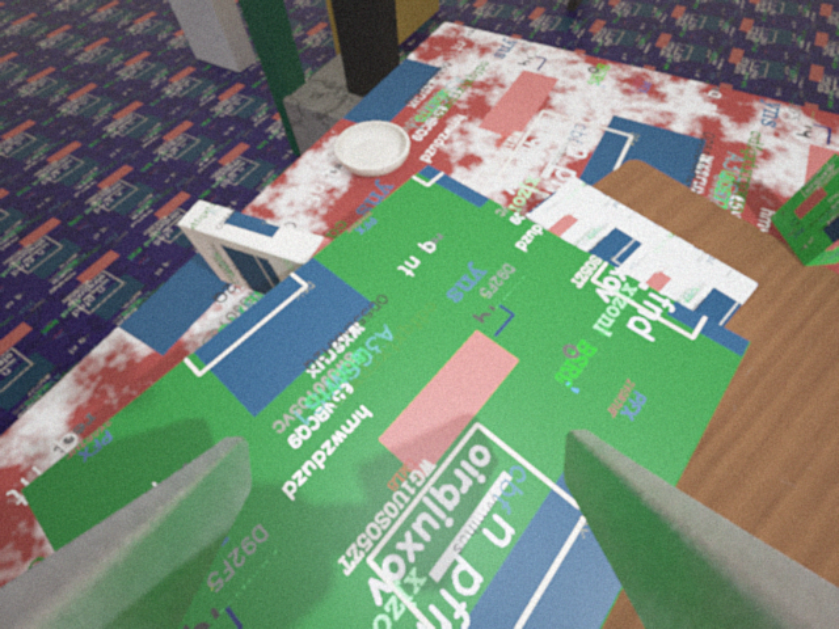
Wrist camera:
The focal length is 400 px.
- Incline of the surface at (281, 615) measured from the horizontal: 0°
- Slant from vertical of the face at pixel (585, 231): 90°
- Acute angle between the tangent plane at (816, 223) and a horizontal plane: 90°
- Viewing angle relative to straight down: 31°
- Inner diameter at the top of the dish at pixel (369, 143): 6 centimetres
